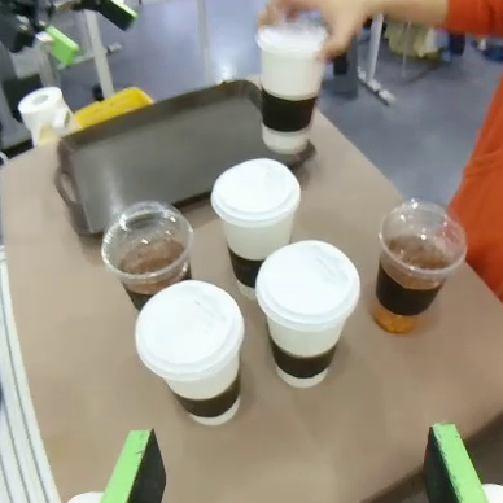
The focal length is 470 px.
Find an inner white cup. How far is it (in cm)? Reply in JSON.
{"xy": [254, 197], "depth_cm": 45.2}
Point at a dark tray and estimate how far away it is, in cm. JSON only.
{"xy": [165, 152], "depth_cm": 74.1}
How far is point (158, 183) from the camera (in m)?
0.70
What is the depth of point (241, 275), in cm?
55.0
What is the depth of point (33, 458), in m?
0.59
